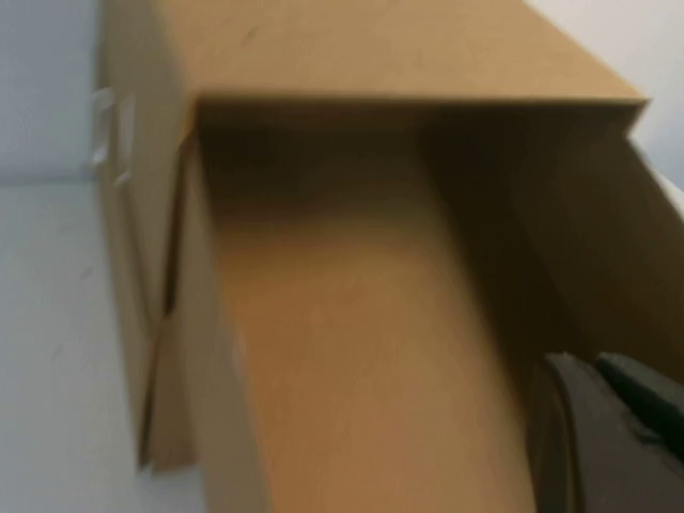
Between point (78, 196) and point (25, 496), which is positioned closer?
point (25, 496)

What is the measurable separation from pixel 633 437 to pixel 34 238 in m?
0.481

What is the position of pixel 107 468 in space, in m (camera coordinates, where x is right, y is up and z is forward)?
(-0.132, -0.118, 0.378)

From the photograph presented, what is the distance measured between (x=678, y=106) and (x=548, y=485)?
24.16 inches

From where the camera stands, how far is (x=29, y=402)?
396 mm

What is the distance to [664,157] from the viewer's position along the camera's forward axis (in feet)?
2.144

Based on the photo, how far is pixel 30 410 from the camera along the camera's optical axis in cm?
39.2

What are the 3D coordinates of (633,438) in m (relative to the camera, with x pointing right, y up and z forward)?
(0.039, -0.023, 0.085)

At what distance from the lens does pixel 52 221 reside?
1.649ft

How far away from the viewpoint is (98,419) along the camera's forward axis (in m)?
0.398

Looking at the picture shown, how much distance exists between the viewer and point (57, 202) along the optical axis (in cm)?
51.9

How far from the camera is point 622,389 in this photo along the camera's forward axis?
100 mm

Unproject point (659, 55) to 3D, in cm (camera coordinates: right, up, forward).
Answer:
(28.5, 18.4, 57.2)

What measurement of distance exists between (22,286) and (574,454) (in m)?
0.445

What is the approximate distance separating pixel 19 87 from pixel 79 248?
120 mm

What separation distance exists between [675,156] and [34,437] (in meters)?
0.621

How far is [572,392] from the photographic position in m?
0.099

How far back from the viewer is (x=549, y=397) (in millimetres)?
105

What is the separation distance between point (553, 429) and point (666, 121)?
2.020 feet
